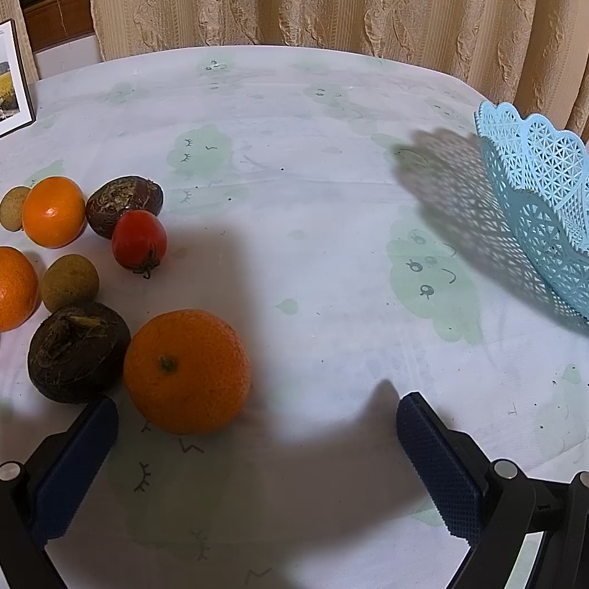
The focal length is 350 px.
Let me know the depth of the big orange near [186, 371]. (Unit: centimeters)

Approximately 9.1 centimeters

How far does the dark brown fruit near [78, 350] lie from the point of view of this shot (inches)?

Approximately 4.1 inches

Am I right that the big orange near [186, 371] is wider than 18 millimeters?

Yes

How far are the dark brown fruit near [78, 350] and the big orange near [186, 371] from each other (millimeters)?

Approximately 44 millimeters

